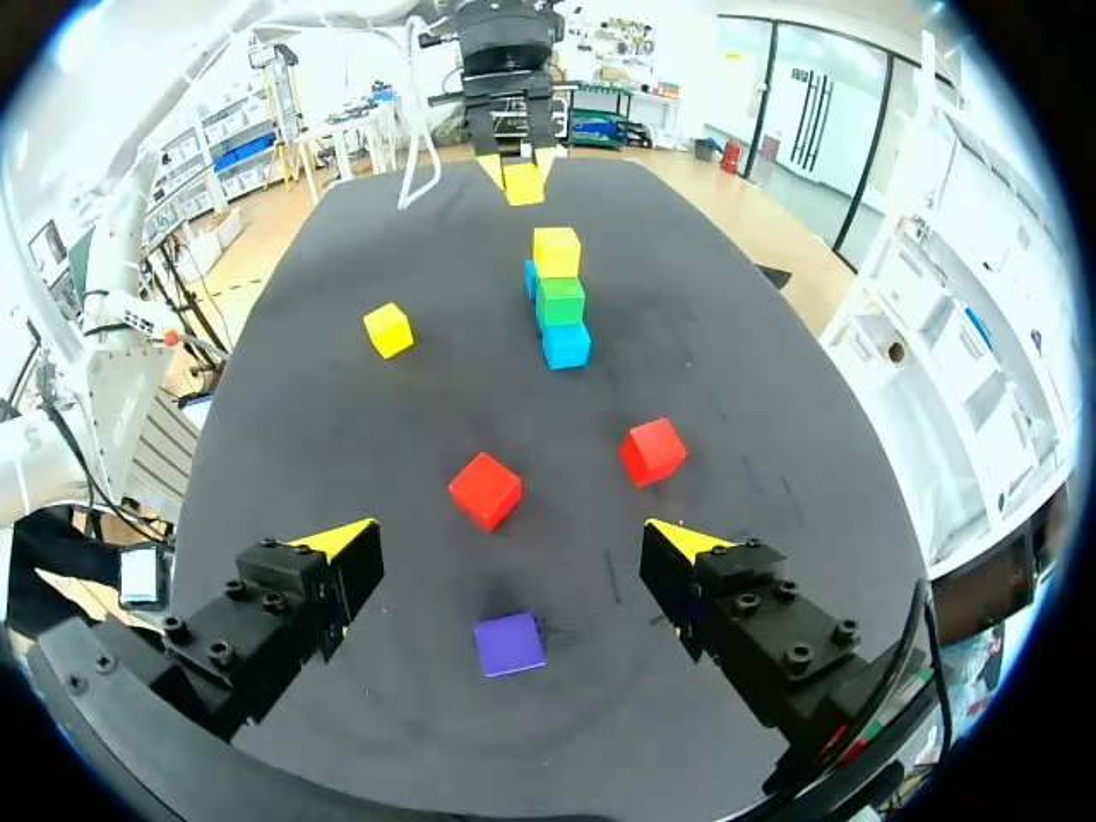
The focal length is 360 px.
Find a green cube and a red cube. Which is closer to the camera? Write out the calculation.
Green cube: at (560, 298), depth ≈ 25.6 cm
Red cube: at (485, 488), depth ≈ 19.8 cm
Depths: 19.8 < 25.6
Closer: red cube
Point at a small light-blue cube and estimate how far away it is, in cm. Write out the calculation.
Location: (565, 341)
Endpoints: (543, 348), (589, 345)
Size in the image = √((589 − 543)² + (348 − 345)²) = 46 px
Real size ≈ 3.6 cm
Distance from the camera = focal length × real size ÷ size in the image = 360 × 3.6 ÷ 46 = 28.2 cm
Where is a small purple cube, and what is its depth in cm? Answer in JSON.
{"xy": [507, 641], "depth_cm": 14.7}
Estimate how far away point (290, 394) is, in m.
0.27
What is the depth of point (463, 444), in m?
0.25
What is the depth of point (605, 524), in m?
0.21
